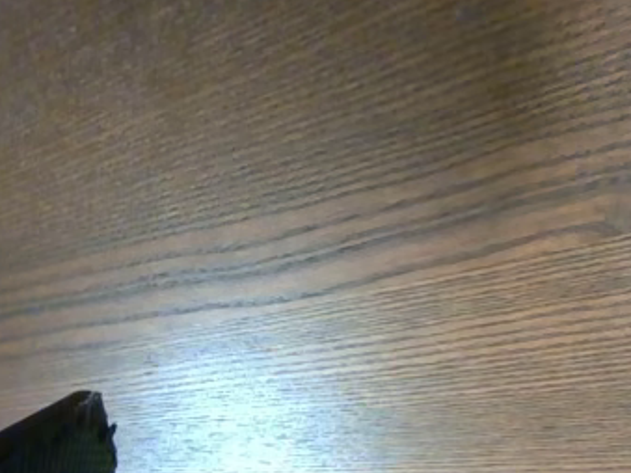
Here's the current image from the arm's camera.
Question: Please estimate how far the surface at (157, 200) lies from the surface at (564, 436). Measure in inches. Reply in plain English.
Answer: A string stretched from the surface at (157, 200) to the surface at (564, 436) would measure 5.7 inches.

Question: Please give distance of the surface at (481, 77) from the surface at (483, 287). Measure in inches. Reply in plain English.
Answer: Between the surface at (481, 77) and the surface at (483, 287), the distance is 2.2 inches.

Question: In this picture, how far from the camera is the surface at (84, 66) in inches? Reply in plain English.
Answer: The picture puts the surface at (84, 66) at a depth of 7.9 inches.

Question: how far is the surface at (213, 190) from the surface at (84, 66) in real life
Measure in inches. Reply in plain English.
Answer: The segment joining the surface at (84, 66) and the surface at (213, 190) has a length of 2.3 inches.

Question: Need depth of the surface at (157, 200) from the camera. Measure in inches. Reply in plain English.
Answer: The surface at (157, 200) sits 8.1 inches from the camera.

